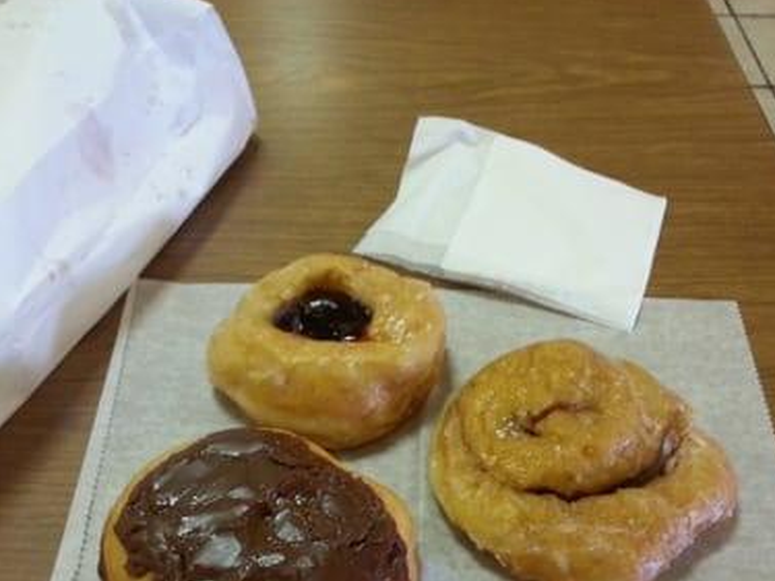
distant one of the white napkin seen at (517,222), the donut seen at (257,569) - the white napkin
